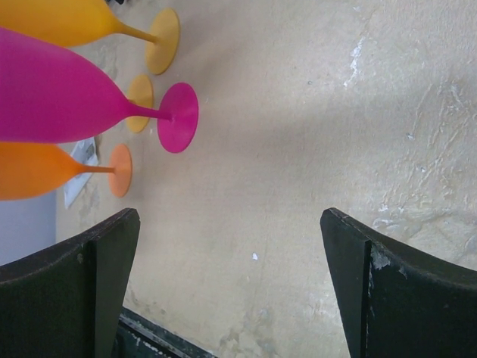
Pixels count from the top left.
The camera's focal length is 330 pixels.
Q1. Is the pink goblet sitting left or right of the fingertips?
A1. Left

Q2. How much does the wrist need to advance for the fingertips to be even with the pink goblet? No need to be exact.
A2. 114 mm

